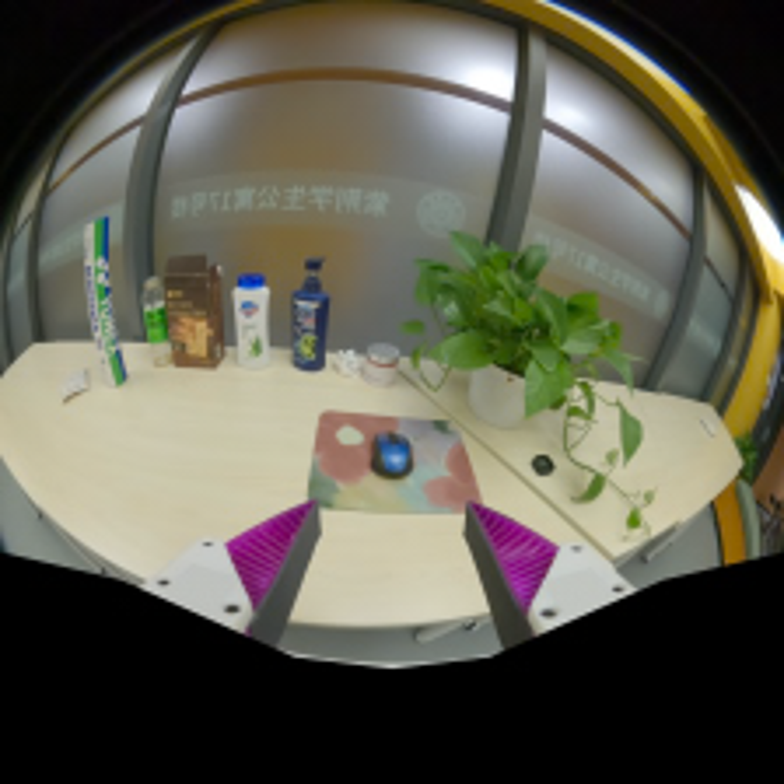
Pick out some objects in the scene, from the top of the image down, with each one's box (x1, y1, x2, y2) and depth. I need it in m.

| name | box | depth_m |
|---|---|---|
| potted green plant | [413, 231, 654, 536] | 0.444 |
| brown box | [164, 256, 224, 368] | 0.479 |
| dark blue pump bottle | [290, 259, 329, 371] | 0.582 |
| green plastic bottle | [144, 276, 172, 368] | 0.511 |
| small round jar | [360, 343, 399, 385] | 0.618 |
| crumpled white tissue | [332, 350, 360, 378] | 0.661 |
| colorful mouse pad | [308, 413, 480, 514] | 0.457 |
| blue computer mouse | [371, 430, 413, 480] | 0.439 |
| small black object | [532, 455, 556, 476] | 0.496 |

